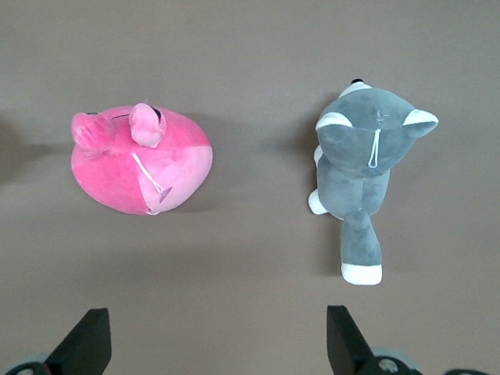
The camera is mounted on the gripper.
**Someone named the side of the grey-and-white husky plush that the pink toy is on and got it right. Which side did they name, left or right?**
left

**Listing the pink toy and the grey-and-white husky plush by position from left to right, someone accidentally reversed the order. Which ended up first, the grey-and-white husky plush or the pink toy?**
the grey-and-white husky plush

